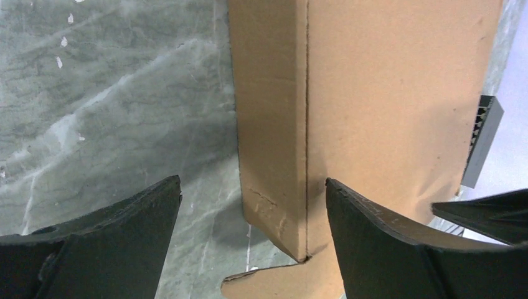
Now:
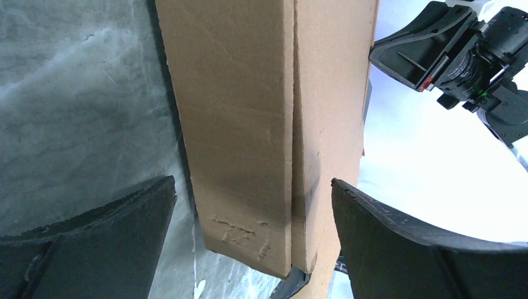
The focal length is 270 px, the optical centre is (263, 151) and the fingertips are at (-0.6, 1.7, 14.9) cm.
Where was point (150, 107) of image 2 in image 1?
[222, 102]
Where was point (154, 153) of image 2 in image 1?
[221, 140]
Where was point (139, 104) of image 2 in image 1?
[212, 98]
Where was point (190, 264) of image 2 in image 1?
[244, 247]
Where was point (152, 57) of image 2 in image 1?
[226, 62]
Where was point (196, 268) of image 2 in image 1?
[249, 253]
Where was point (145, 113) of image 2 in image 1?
[217, 106]
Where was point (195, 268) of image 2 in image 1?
[249, 252]
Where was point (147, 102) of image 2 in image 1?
[219, 97]
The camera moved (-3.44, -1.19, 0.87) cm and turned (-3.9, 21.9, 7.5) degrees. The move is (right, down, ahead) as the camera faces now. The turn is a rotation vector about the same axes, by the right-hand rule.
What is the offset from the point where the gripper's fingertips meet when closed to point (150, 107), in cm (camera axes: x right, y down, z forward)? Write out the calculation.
In image 1: (222, 102)
Lens distortion: small
Corrected for the turn = (222, 102) rotated by (3.9, -21.9, -7.5) degrees = (93, 88)
Disparity in x = 93 - 150 = -57 px
Pixels from centre = 93 - 263 = -170 px
Depth = (focal length * move right - pixels from centre * move ahead) / disparity = (270 * (-3.44) - (-170) * 0.87) / (-57) = (-928.8 - (-147.9)) / (-57) = -780.9 / (-57) = 13.7 cm
Right of the camera = (x - centre x) * depth / focal length = (150 - 263) * 13.7 / 270 = -5.7 cm
Down from the camera = (y - centre y) * depth / focal length = (107 - 151) * 13.7 / 270 = -2.2 cm
From the fingertips = (right, down, depth) - fingertips = (-5.7, -2.2, 13.7) - (-0.6, 1.7, 14.9) = (-5.1, -3.9, -1.2) cm
Between the fingers? no
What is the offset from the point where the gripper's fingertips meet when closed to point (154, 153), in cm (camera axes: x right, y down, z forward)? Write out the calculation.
In image 1: (221, 140)
Lens distortion: small
Corrected for the turn = (221, 140) rotated by (3.9, -21.9, -7.5) degrees = (100, 132)
Disparity in x = 100 - 154 = -54 px
Pixels from centre = 100 - 263 = -163 px
Depth = (focal length * move right - pixels from centre * move ahead) / disparity = (270 * (-3.44) - (-163) * 0.87) / (-54) = (-928.8 - (-141.81)) / (-54) = -786.99 / (-54) = 14.6 cm
Right of the camera = (x - centre x) * depth / focal length = (154 - 263) * 14.6 / 270 = -5.9 cm
Down from the camera = (y - centre y) * depth / focal length = (153 - 151) * 14.6 / 270 = 0.1 cm
From the fingertips = (right, down, depth) - fingertips = (-5.9, 0.1, 14.6) - (-0.6, 1.7, 14.9) = (-5.3, -1.6, -0.3) cm
Between the fingers? no
